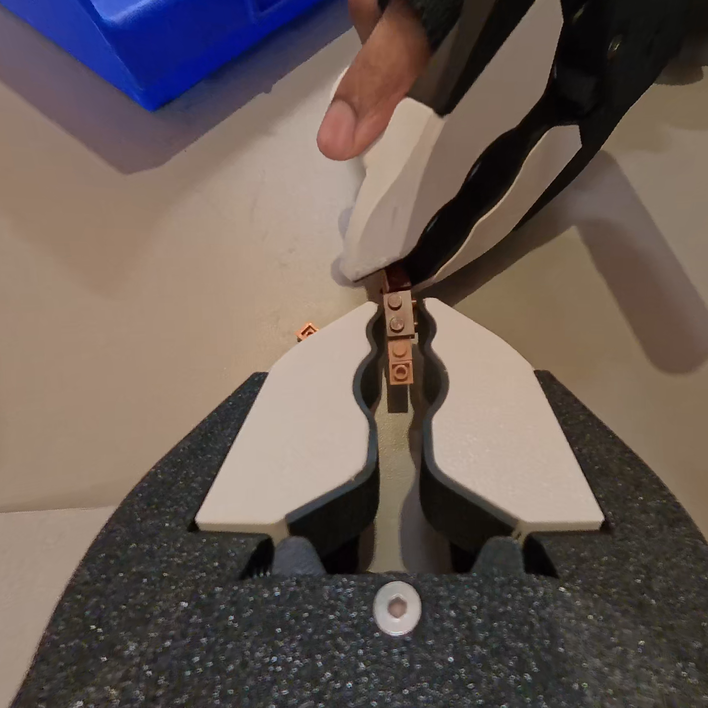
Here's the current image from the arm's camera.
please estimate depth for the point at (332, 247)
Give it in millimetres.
178 mm

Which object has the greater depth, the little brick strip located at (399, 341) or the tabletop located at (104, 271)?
the tabletop

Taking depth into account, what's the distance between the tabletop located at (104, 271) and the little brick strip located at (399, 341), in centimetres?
12.5 cm

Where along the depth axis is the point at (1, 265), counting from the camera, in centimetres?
17.4 cm

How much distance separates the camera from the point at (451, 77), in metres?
0.092 m

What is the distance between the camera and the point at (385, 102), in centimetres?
10.9 cm

